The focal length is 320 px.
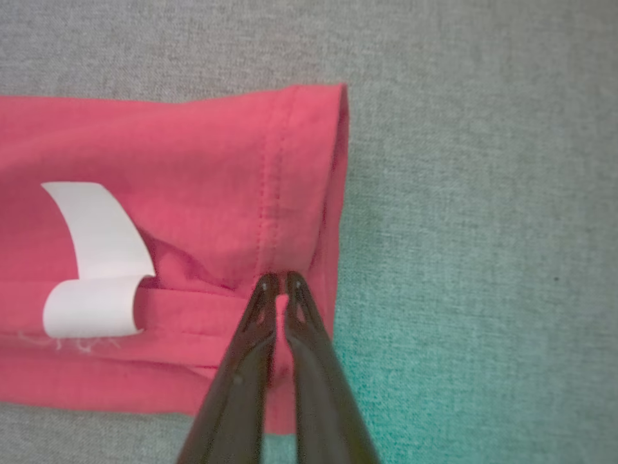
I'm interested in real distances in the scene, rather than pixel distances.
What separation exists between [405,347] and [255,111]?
0.284ft

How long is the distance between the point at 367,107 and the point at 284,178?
0.173 ft

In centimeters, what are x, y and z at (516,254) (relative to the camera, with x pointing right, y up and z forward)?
(7.0, -0.8, 11.3)

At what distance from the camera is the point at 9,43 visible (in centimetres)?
12.1

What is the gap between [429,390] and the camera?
0.10 meters

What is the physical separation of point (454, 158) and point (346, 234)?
47 mm

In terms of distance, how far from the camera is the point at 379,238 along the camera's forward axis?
0.367ft

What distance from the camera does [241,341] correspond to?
0.235 ft

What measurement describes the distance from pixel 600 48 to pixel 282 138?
13.4 cm

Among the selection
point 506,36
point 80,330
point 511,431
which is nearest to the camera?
point 80,330

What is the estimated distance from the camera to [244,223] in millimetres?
91

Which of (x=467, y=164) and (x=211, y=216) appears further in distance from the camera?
(x=467, y=164)

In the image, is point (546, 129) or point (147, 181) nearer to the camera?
point (147, 181)

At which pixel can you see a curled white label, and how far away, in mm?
[89, 257], 96 mm

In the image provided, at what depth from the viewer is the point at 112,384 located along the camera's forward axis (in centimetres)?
9.5

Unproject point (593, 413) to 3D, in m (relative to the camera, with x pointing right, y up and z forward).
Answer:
(0.094, -0.060, 0.105)

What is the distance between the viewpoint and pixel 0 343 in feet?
0.28

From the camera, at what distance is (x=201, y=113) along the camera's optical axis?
9.1cm
